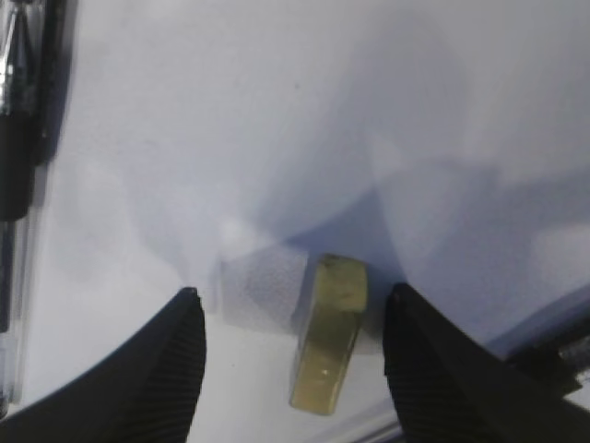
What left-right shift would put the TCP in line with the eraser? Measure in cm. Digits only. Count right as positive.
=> 0.8
